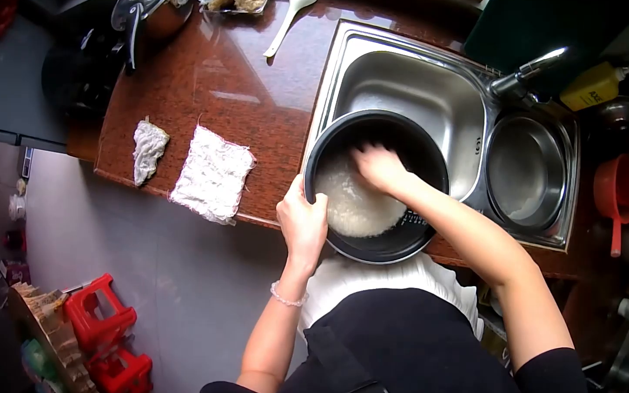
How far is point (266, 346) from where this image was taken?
32.2 centimetres

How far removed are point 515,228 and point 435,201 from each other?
408mm

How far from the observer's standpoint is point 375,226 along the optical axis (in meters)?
0.50

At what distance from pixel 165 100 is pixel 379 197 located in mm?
563

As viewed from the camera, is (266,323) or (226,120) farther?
(226,120)

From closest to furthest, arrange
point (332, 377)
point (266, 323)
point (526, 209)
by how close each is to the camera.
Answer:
point (332, 377) < point (266, 323) < point (526, 209)

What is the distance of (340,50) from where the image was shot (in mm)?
548

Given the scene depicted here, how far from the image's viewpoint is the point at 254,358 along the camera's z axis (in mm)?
319

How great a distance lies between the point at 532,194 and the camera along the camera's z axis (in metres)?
0.61

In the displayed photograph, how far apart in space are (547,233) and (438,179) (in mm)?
503

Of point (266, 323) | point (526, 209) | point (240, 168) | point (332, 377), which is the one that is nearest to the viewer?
point (332, 377)

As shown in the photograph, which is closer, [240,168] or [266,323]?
[266,323]

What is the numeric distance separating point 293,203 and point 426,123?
1.925ft

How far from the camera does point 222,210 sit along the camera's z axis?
546 millimetres

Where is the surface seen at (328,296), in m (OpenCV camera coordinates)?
(0.019, 0.155, 0.398)

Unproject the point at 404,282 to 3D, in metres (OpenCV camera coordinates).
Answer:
(0.135, 0.132, 0.379)

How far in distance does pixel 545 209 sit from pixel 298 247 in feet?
2.58

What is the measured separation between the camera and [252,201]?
1.806 ft

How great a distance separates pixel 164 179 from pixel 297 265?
42.5 cm

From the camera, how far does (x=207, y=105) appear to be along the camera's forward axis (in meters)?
0.56

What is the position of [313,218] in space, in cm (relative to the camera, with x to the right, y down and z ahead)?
(-0.2, 2.8, 34.3)

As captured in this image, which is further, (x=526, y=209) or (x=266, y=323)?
(x=526, y=209)

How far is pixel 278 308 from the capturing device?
33.3 centimetres
